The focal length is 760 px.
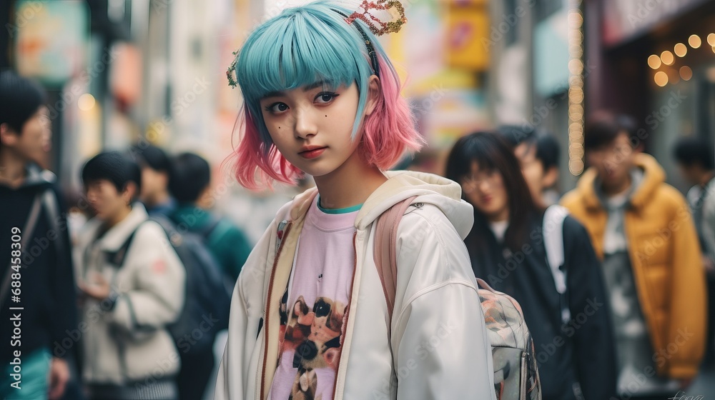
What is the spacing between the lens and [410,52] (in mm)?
20500

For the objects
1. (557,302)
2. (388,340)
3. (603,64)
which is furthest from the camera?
(603,64)

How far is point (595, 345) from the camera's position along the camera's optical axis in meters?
3.40

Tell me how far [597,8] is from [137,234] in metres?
9.35

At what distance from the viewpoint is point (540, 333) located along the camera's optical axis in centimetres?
319

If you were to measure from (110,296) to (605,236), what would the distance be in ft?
10.1

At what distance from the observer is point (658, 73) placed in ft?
34.3

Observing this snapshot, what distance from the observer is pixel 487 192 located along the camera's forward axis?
3355 mm

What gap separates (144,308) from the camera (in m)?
4.34

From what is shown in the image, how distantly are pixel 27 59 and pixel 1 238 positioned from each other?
27.7 feet

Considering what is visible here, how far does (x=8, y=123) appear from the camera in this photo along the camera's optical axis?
3551 mm

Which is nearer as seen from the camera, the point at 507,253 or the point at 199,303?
the point at 507,253

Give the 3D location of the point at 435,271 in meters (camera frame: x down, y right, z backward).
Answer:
(0.18, 0.19, -1.87)

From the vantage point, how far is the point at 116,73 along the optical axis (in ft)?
71.9

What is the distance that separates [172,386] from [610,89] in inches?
345

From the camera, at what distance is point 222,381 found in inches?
88.7

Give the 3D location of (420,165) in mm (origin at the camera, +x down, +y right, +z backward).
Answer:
(-334, 609, -7293)

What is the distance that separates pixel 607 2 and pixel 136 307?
924 centimetres

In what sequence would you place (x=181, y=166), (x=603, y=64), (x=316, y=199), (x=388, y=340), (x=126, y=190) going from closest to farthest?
(x=388, y=340) → (x=316, y=199) → (x=126, y=190) → (x=181, y=166) → (x=603, y=64)

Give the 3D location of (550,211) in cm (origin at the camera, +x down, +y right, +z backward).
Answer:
(5, 89, -350)

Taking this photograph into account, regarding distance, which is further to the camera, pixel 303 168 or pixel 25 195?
pixel 25 195

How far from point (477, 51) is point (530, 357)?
606 inches
